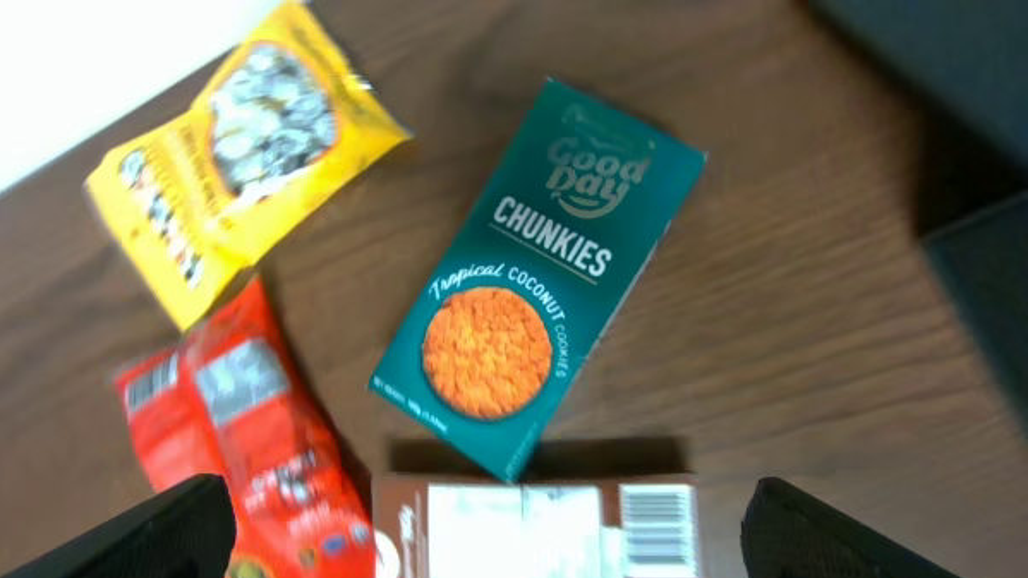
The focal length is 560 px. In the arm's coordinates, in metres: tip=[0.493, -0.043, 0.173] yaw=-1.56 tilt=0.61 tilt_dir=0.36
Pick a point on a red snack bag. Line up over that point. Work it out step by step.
Red snack bag: pixel (222, 410)
Going straight down, the gripper lands at: (568, 421)
Error right in the picture ≈ -0.167 m
Error up in the picture ≈ 0.004 m
Picture right, in the arm's axes = (cos(yaw), sin(yaw)) = (cos(-1.56), sin(-1.56)) = (0.011, -1.000)
Picture up, in the arm's axes = (-sin(yaw), cos(yaw)) = (1.000, 0.011)
Move = error right × picture right + error up × picture up = -0.167 × (0.011, -1.000) + 0.004 × (1.000, 0.011) = (0.002, 0.167) m
New position = tip + move = (0.493, -0.043) + (0.002, 0.167) = (0.495, 0.124) m
Length of the move = √(0.002² + 0.167²) = 0.167 m
Lined up to begin with (within 0.02 m)? 0.167 ≥ 0.02, so no
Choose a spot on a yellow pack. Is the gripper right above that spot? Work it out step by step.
Yellow pack: pixel (217, 180)
Going straight down, the gripper lands at: (568, 421)
Error right in the picture ≈ -0.179 m
Error up in the picture ≈ 0.123 m
Picture right, in the arm's axes = (cos(yaw), sin(yaw)) = (cos(-1.56), sin(-1.56)) = (0.011, -1.000)
Picture up, in the arm's axes = (-sin(yaw), cos(yaw)) = (1.000, 0.011)
Move = error right × picture right + error up × picture up = -0.179 × (0.011, -1.000) + 0.123 × (1.000, 0.011) = (0.121, 0.180) m
New position = tip + move = (0.493, -0.043) + (0.121, 0.180) = (0.614, 0.137) m
Length of the move = √(0.121² + 0.180²) = 0.217 m
Lined up (within 0.02 m)? 0.217 ≥ 0.02, so no
